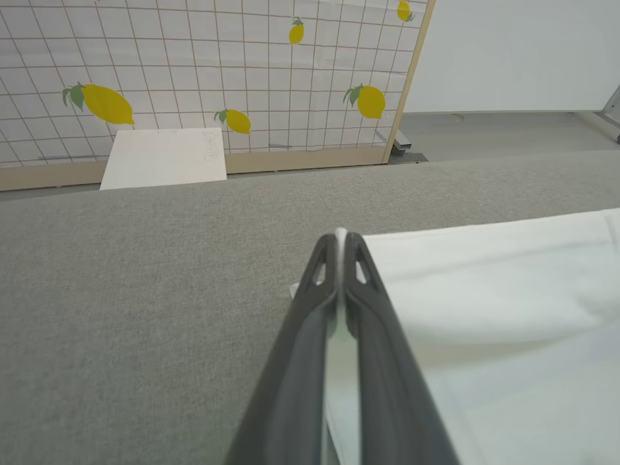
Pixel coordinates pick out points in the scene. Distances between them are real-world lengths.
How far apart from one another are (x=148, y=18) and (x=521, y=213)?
67.8 centimetres

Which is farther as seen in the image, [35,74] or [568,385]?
[35,74]

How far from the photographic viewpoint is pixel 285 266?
0.241 m

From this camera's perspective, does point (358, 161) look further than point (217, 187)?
Yes

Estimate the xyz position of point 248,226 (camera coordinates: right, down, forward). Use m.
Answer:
(-0.051, -0.006, 0.269)

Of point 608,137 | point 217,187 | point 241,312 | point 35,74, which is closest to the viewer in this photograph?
point 241,312

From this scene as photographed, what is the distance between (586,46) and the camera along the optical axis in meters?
1.021

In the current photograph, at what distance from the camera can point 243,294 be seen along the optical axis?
22.2 cm

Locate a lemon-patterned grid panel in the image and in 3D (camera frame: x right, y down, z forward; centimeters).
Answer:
[175, 64], at (-27.0, -33.8, 63.5)

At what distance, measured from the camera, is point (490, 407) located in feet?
0.579

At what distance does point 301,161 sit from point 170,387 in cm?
76.4

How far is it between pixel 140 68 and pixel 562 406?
0.786 metres

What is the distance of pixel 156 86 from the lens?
2.157 ft

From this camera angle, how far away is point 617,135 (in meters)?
1.258

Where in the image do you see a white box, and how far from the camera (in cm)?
(166, 156), 67.1 cm

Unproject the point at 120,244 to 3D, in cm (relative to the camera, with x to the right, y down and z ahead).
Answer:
(-14.4, 0.9, 24.9)

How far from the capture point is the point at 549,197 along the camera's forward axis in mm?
328

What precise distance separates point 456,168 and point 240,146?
0.588 metres

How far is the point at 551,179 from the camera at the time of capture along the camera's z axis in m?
0.357
